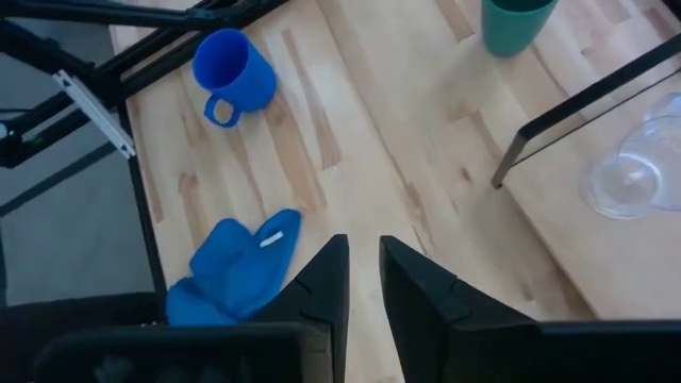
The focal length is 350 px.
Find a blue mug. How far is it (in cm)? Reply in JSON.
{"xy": [223, 51], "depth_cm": 46.8}
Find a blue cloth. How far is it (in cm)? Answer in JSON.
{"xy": [239, 267], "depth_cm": 45.7}
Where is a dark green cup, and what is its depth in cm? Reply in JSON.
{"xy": [514, 17], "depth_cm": 33.8}
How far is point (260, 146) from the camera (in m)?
0.509
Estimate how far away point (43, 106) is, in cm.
62.9
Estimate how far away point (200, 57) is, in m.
0.455
